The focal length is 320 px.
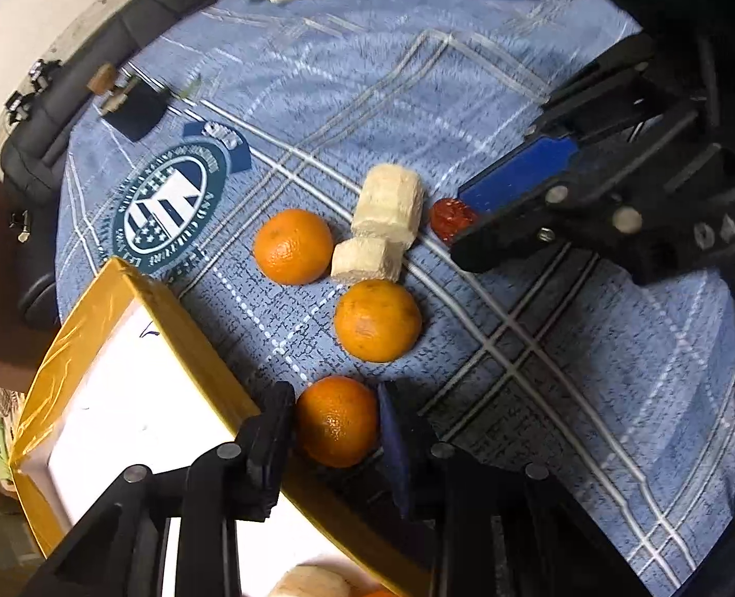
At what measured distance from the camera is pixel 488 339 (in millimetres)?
131

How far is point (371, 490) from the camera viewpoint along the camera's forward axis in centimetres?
12.0

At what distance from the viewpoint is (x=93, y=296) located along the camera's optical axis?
0.135 metres

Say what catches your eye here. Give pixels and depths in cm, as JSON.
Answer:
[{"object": "orange", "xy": [337, 420], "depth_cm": 10.2}, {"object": "yellow box", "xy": [179, 325], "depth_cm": 13.5}]

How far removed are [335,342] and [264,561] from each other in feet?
0.385

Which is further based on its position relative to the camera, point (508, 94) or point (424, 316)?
point (508, 94)

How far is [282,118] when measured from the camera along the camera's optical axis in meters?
0.190

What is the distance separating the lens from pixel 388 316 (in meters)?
0.115

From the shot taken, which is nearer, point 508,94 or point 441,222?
point 441,222

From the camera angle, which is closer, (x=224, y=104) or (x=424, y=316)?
(x=424, y=316)

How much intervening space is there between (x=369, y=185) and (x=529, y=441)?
0.131 meters

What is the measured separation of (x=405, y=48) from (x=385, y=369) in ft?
0.683

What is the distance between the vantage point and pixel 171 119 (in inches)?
8.78

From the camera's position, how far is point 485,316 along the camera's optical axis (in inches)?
5.25

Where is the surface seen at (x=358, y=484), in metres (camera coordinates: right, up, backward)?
(-0.002, -0.081, -0.122)

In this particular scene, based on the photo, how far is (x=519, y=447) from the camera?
0.377 feet

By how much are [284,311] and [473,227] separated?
0.311ft

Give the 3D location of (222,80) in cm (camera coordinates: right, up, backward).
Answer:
(-12.4, 19.9, -21.6)
